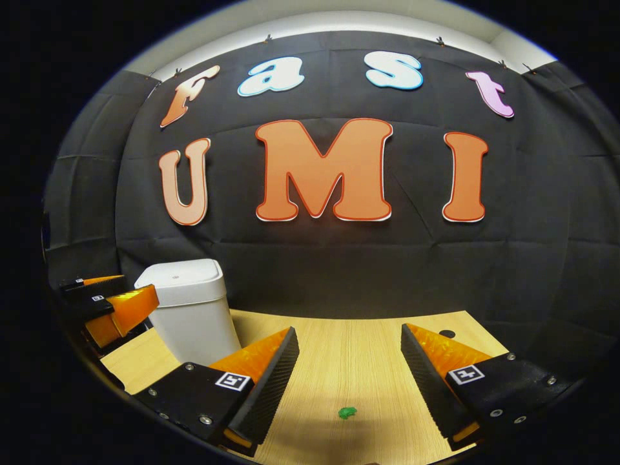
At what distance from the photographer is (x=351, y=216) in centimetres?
59.4

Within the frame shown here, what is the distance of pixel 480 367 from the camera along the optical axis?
0.166 ft

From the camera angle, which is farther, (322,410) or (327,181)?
(327,181)

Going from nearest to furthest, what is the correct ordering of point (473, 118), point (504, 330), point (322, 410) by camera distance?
point (322, 410) → point (473, 118) → point (504, 330)

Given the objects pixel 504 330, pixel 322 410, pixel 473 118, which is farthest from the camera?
pixel 504 330

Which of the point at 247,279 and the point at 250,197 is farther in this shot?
the point at 247,279

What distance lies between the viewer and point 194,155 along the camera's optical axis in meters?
0.636

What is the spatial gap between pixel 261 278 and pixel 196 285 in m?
0.316

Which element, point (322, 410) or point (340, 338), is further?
point (340, 338)

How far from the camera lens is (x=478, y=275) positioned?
564 millimetres

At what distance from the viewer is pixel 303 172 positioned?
584 mm

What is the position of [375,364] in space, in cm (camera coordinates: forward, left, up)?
(42.7, -16.0, -38.3)

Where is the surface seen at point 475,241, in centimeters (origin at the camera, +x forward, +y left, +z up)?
(54.4, -53.9, -1.7)

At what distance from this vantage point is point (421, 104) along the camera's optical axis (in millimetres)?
483

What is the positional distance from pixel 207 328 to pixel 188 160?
0.638 meters

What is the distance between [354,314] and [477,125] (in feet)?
2.856

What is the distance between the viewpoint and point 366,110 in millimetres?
519

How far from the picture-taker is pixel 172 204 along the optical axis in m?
0.690

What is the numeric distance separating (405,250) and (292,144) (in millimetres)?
492

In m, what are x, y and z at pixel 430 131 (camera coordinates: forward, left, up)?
(0.499, -0.344, 0.359)

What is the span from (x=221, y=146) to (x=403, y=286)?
800 millimetres

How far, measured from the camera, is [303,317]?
711 millimetres

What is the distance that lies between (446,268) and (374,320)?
0.323 meters
